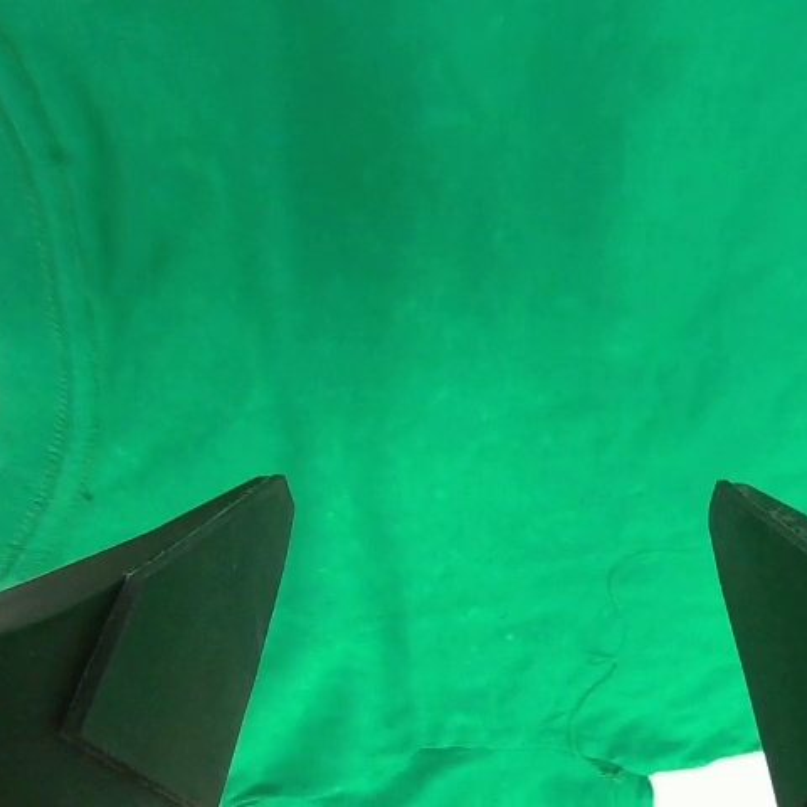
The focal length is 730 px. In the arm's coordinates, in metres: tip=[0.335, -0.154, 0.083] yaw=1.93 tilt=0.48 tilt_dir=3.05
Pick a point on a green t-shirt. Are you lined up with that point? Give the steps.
Green t-shirt: at (513, 264)
Spot straight below the gripper: (446, 369)
Error right in the image ≈ 0.019 m
Error up in the image ≈ 0.030 m
Image right, in the arm's axes = (cos(yaw), sin(yaw)) = (cos(1.93), sin(1.93)) = (-0.352, 0.936)
Image up, in the arm's axes = (-sin(yaw), cos(yaw)) = (-0.936, -0.352)
Move = error right × image right + error up × image up = 0.019 × (-0.352, 0.936) + 0.030 × (-0.936, -0.352) = (-0.035, 0.007) m
Goal = tip + move = (0.335, -0.154) + (-0.035, 0.007) = (0.300, -0.147) m
Distance to move = √((-0.035)² + 0.007²) = 0.036 m
Lined up (within 0.02 m)? 0.036 ≥ 0.02, so no
